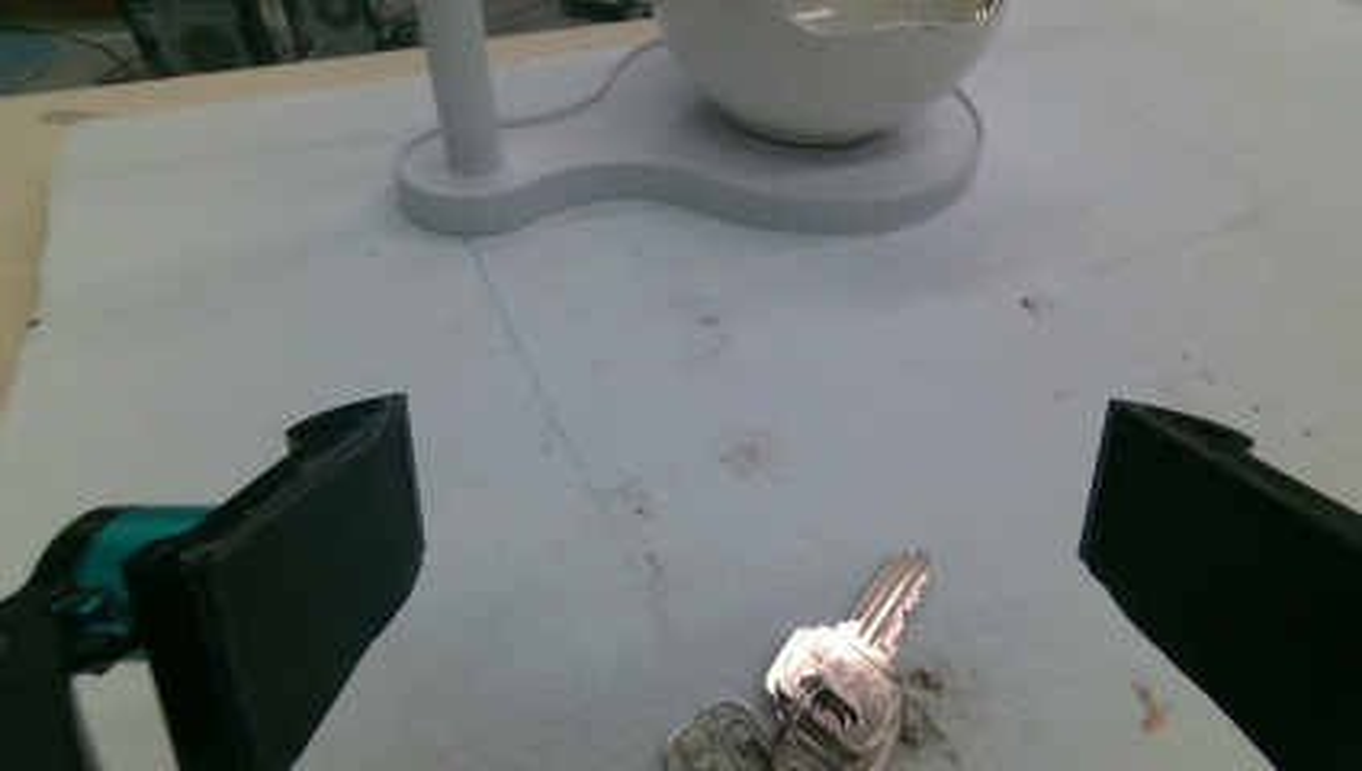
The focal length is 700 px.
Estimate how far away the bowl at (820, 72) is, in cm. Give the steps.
True size: about 10.3 cm
Edge pixels: (685, 72), (965, 72)
Size in pixels = 965 - 685 = 280 px
Distance from the camera = focal length * true size / size in pixels = 700 * 10.3 / 280 = 25.8 cm
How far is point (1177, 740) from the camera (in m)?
0.15
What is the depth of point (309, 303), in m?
0.23
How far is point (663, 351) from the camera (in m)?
0.22
